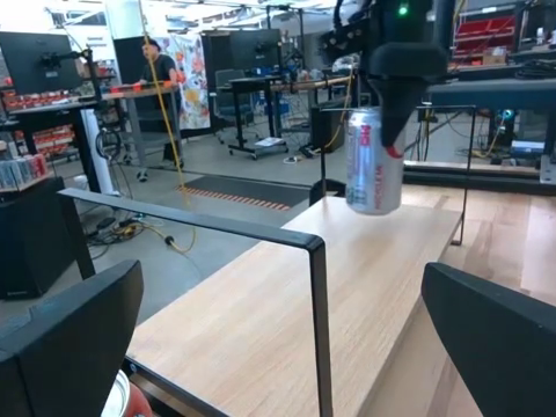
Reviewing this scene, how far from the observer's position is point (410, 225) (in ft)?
1.59

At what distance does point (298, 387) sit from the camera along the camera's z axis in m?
0.25

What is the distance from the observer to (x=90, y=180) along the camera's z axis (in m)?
3.42

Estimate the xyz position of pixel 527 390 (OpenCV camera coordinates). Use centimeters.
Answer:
(4.9, 3.6, 7.7)

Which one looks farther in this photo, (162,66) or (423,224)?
(162,66)

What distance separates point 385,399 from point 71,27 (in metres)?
4.78

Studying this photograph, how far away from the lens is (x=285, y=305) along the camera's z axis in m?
0.33

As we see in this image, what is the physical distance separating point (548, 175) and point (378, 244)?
427mm

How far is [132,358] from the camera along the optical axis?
0.942 ft

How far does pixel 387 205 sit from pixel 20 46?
108.85 inches

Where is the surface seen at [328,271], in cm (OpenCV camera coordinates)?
(5.1, 6.6, 39.5)

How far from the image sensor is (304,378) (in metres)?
0.26

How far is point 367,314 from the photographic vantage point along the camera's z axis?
317 mm

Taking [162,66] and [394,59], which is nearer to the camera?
[394,59]

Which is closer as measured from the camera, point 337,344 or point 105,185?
point 337,344

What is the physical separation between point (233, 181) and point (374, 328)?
3.21 meters

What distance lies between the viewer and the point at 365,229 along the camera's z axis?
48.1 cm

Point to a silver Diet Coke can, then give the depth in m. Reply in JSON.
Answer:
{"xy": [374, 162], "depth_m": 0.438}
